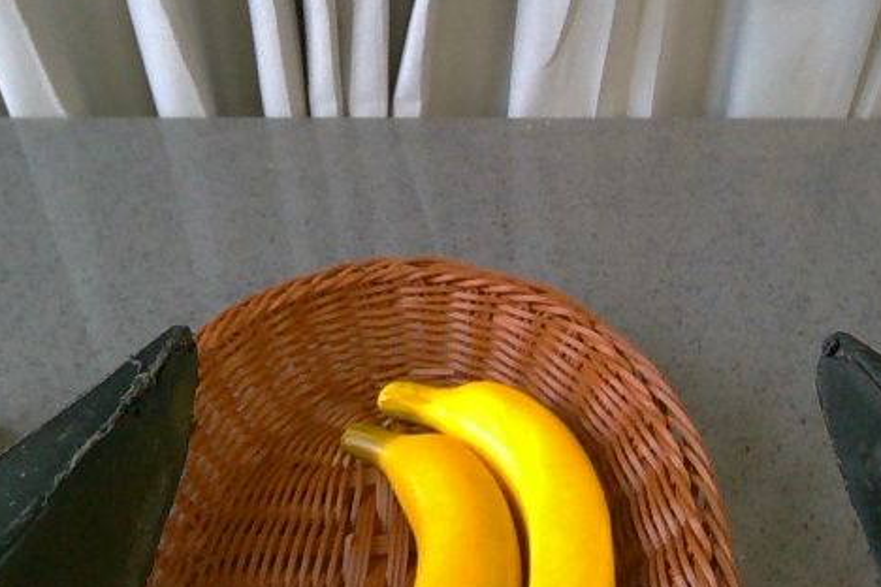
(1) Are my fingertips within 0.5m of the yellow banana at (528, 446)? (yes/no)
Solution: yes
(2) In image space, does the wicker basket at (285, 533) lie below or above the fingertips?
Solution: below
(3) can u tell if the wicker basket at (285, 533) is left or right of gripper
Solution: left
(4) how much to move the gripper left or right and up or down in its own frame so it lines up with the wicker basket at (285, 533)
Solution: left: 8cm and down: 22cm
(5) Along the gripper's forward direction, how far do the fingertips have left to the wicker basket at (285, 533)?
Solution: about 13cm
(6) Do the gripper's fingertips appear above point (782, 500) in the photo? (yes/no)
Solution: yes
